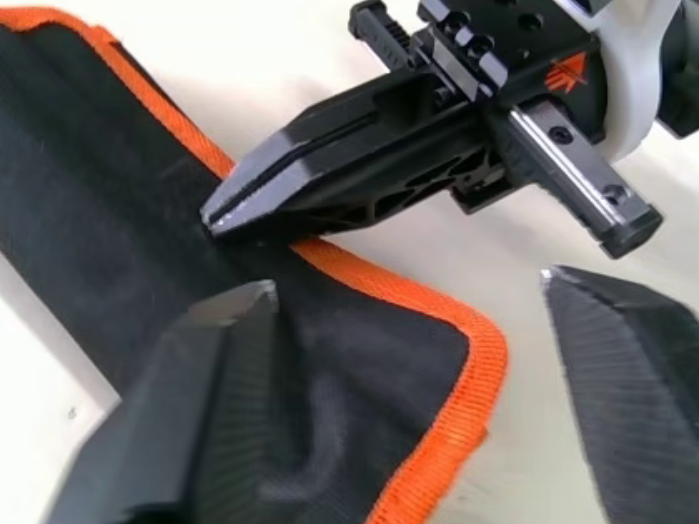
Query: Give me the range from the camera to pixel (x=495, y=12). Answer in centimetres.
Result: Approx. 16.6 cm.
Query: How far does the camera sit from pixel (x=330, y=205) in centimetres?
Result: Approx. 16.6 cm.
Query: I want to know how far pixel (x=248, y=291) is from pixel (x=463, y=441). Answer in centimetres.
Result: Approx. 7.5 cm.
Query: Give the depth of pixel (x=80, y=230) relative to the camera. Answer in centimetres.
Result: Approx. 15.2 cm.
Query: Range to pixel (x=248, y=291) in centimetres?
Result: Approx. 9.1 cm.
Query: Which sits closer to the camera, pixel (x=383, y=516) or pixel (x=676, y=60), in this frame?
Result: Pixel (x=383, y=516).
